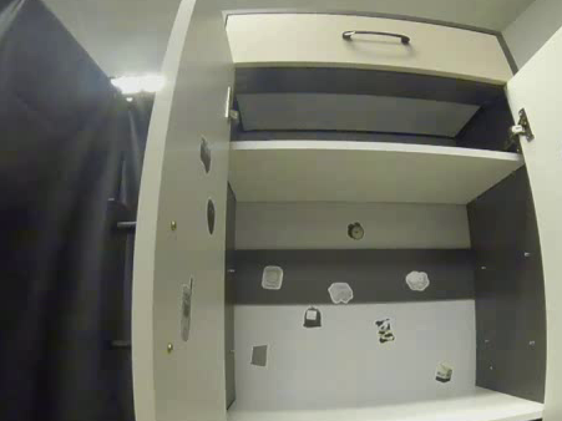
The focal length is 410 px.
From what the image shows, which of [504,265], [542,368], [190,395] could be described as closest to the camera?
[190,395]

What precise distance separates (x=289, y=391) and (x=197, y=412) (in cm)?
38.7

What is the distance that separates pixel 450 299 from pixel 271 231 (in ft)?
1.207

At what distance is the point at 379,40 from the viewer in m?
0.614

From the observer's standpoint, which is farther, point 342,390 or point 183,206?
point 342,390

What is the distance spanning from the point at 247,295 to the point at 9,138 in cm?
58.3

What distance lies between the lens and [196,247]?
13.38 inches

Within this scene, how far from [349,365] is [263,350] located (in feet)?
0.510

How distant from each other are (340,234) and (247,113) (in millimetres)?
314

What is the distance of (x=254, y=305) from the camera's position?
26.30 inches

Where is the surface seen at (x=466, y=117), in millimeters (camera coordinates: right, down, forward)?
(364, -221, 716)

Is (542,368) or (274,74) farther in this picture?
(274,74)

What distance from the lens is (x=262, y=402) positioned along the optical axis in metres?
0.612

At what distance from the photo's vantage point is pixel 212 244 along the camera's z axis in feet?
1.336

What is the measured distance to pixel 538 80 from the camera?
0.468 m

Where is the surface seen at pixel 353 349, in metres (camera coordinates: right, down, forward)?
(0.127, 0.274, 0.649)

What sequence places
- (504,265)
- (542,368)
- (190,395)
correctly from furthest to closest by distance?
(504,265) > (542,368) > (190,395)

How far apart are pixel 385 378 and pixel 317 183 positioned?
40.9 centimetres

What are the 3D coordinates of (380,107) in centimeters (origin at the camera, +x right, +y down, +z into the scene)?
(18.5, -22.5, 71.8)

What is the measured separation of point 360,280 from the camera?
688 millimetres

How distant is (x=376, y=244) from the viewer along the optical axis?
0.711 meters

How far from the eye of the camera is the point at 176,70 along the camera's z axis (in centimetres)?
29.5

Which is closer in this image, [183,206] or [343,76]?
[183,206]
